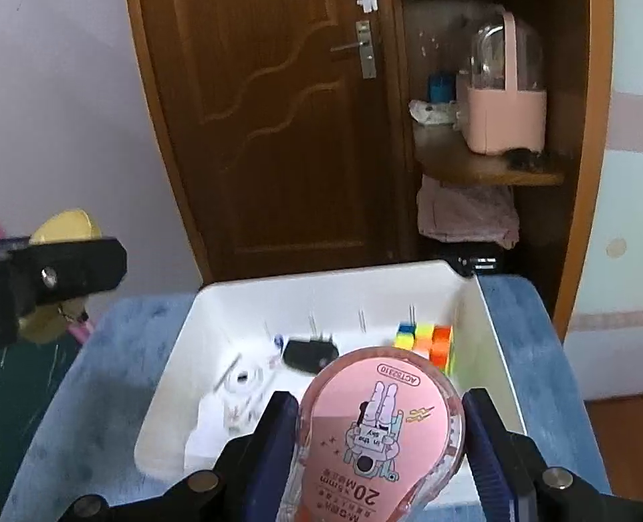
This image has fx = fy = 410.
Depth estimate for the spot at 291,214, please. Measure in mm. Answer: About 1505 mm from the camera.
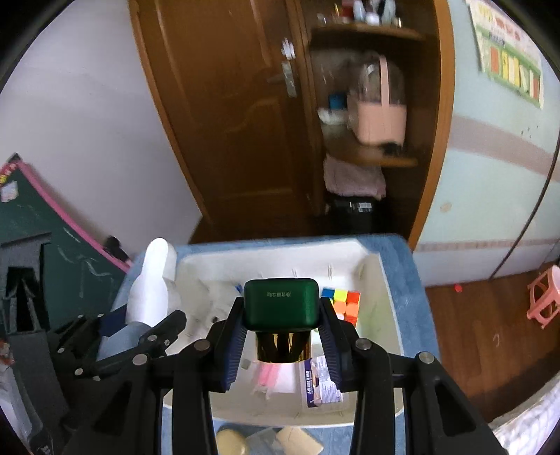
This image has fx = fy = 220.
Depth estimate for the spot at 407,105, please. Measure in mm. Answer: About 489 mm from the camera.
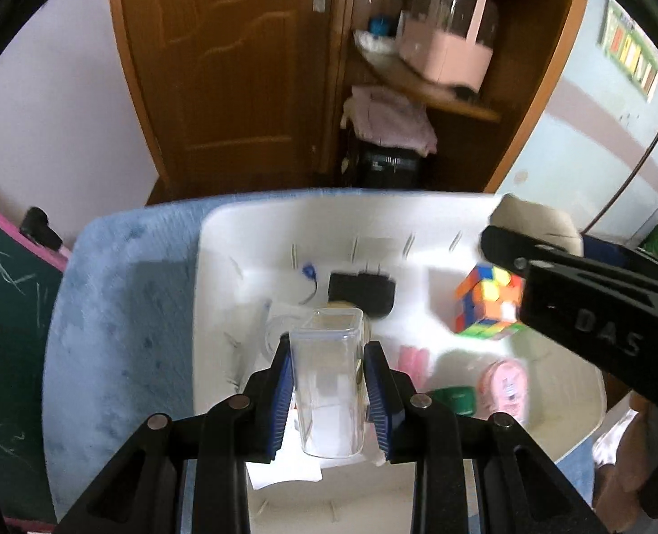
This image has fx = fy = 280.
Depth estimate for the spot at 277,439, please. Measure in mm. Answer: About 67 mm from the camera.
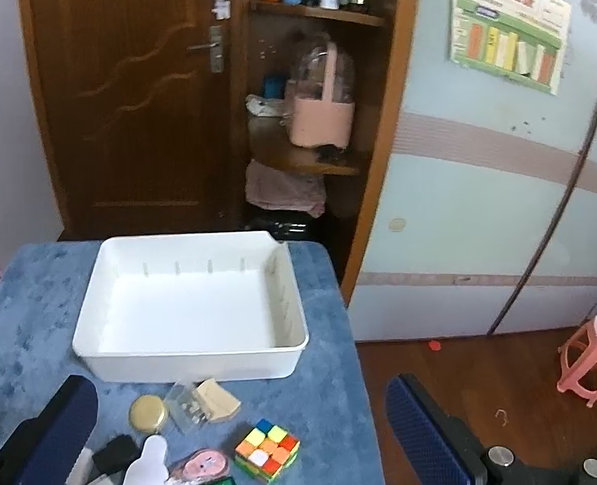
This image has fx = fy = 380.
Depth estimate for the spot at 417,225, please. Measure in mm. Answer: About 1070 mm from the camera.
